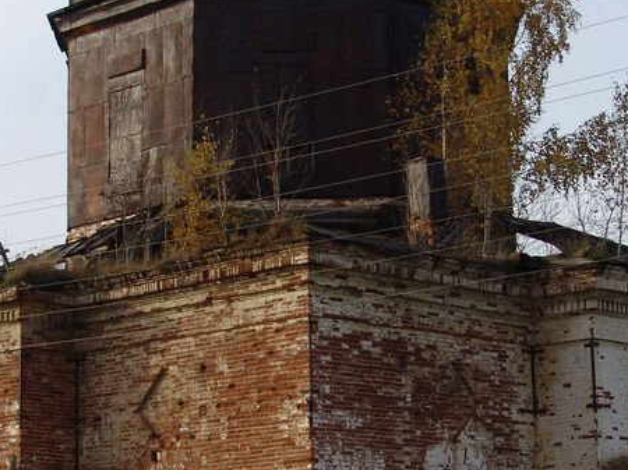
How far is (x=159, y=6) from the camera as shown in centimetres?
2041

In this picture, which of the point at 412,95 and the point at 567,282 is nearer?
the point at 567,282

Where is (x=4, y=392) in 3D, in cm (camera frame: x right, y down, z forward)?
(-350, 178, 1678)

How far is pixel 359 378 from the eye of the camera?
594 inches

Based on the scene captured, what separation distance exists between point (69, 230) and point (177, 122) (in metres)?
2.47

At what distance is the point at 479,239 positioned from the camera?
753 inches

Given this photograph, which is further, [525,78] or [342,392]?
[525,78]

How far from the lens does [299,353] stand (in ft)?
48.5

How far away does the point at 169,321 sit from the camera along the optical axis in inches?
639

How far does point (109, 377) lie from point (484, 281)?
4342mm

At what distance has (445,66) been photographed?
64.9ft

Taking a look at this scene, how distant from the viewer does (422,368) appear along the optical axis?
1574cm

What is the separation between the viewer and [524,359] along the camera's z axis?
1688cm

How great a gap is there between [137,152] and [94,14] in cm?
217

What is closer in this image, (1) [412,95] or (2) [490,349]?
(2) [490,349]

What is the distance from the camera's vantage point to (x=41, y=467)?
1658 centimetres

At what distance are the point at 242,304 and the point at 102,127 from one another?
634 centimetres

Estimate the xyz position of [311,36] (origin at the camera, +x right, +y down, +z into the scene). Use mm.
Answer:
(-30, -2620, 19895)

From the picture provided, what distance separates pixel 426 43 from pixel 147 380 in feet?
21.2

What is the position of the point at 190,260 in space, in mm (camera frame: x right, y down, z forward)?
(-1322, 269, 15966)

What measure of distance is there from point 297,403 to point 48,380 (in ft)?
12.0
